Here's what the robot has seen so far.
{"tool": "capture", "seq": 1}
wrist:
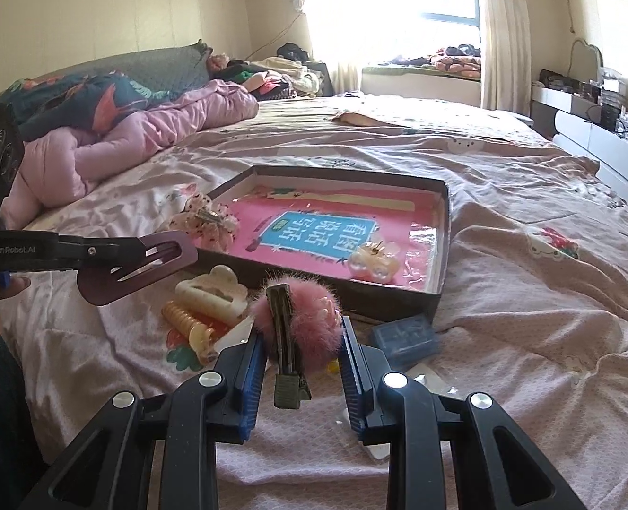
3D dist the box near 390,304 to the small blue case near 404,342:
35mm
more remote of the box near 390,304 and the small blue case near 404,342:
the box
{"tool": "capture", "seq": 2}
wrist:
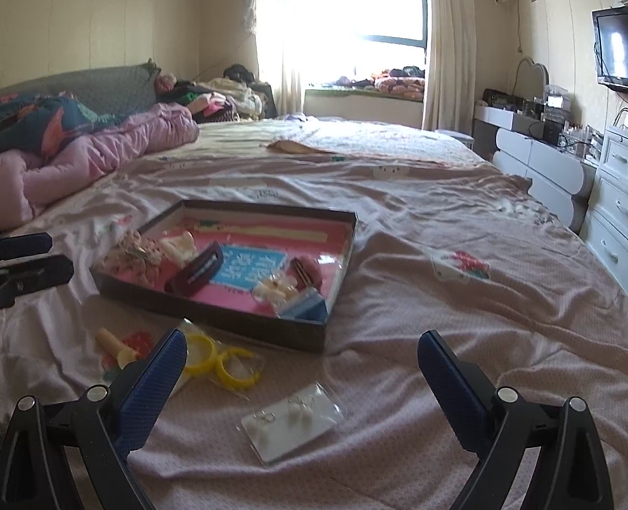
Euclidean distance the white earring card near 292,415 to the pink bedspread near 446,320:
180mm
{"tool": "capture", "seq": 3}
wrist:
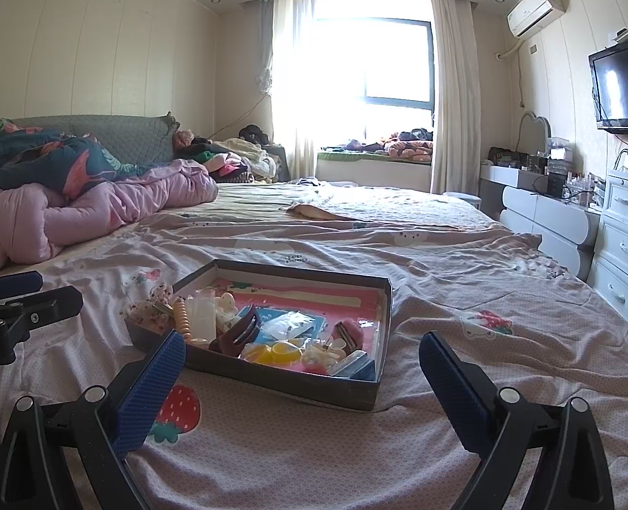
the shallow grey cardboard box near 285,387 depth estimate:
249mm
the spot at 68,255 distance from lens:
612mm
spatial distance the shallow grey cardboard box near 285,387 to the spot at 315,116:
2968mm
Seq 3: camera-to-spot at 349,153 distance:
2876mm
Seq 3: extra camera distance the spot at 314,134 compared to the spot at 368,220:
1893mm
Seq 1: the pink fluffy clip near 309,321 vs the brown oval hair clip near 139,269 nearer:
the pink fluffy clip
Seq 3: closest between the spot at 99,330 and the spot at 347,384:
the spot at 347,384
